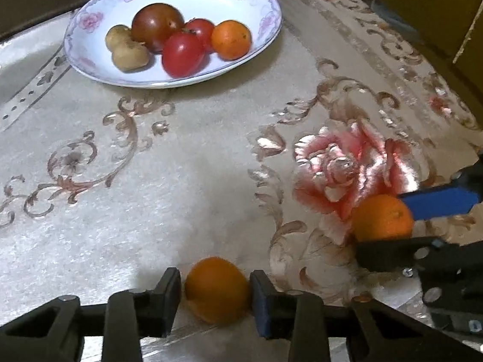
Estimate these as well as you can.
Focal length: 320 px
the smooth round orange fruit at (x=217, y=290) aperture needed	2.9 cm
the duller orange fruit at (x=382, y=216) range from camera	15.2 cm
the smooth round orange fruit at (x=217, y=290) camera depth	13.8 cm
